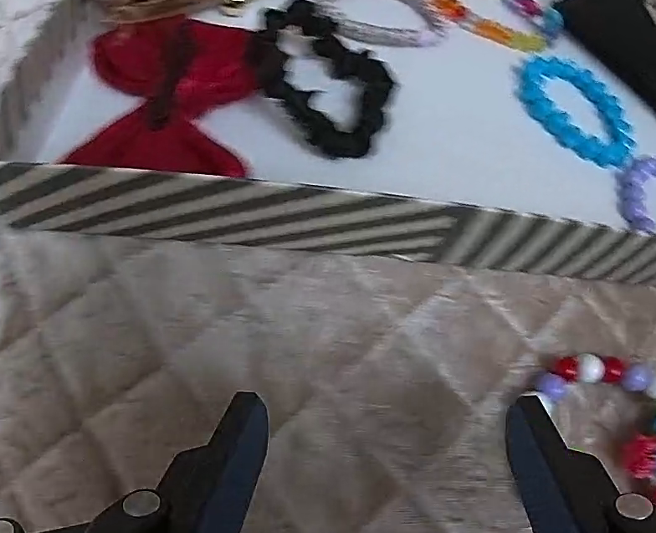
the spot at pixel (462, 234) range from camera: 15 cm
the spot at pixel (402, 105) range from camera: 20 cm
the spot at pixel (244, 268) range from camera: 16 cm
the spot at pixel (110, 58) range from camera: 18 cm
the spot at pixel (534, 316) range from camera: 16 cm
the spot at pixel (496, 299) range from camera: 16 cm
